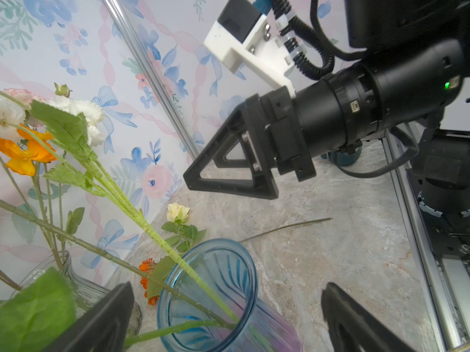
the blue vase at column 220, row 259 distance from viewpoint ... 9 inches
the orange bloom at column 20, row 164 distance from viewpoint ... 11 inches
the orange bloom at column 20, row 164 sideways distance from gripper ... 12 inches to the left
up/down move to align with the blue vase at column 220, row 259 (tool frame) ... 3 inches down
